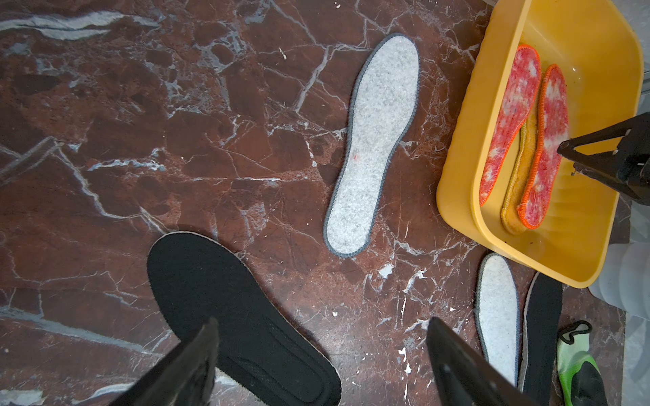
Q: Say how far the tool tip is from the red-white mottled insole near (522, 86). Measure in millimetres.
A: Approximately 410 mm.
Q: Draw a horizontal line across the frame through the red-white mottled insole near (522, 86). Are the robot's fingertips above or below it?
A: Below.
